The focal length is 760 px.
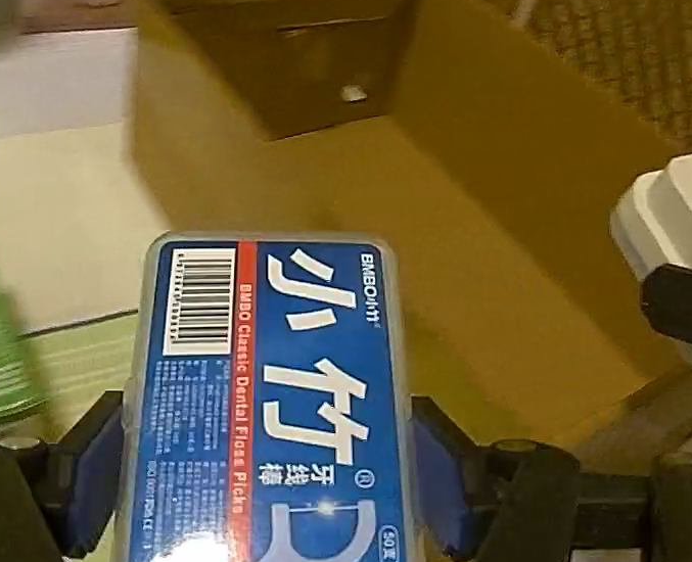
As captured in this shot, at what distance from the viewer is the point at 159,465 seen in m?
0.13

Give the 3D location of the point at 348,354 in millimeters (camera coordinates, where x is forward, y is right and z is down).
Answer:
(144, 0, 14)

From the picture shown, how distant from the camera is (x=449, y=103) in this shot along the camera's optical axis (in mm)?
521

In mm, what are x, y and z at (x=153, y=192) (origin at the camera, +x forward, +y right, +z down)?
(446, -115, -53)

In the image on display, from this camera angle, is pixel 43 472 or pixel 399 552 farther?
pixel 399 552

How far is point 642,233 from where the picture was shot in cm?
20.3

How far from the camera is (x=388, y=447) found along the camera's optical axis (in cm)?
13.4

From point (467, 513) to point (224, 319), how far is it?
0.208ft

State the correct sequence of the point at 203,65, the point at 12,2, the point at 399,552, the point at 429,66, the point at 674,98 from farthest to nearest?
the point at 674,98 → the point at 12,2 → the point at 429,66 → the point at 203,65 → the point at 399,552

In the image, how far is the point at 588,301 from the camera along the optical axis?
1.513 ft

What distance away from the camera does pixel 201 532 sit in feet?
0.40

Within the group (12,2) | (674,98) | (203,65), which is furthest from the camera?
(674,98)

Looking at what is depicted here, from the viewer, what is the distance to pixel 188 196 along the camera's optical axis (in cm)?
39.6

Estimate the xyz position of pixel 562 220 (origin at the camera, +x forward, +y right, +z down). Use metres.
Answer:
(0.463, 0.135, -0.036)

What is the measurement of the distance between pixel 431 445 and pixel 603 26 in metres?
0.85

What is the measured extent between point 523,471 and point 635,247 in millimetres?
128

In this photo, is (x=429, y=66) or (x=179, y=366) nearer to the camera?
(x=179, y=366)

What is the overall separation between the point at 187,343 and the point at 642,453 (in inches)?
9.66

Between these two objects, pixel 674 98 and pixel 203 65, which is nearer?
pixel 203 65

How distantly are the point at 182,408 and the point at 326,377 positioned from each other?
27 millimetres

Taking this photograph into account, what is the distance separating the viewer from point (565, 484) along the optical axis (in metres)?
0.09

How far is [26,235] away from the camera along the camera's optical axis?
0.41 m

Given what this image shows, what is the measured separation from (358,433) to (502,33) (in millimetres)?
383
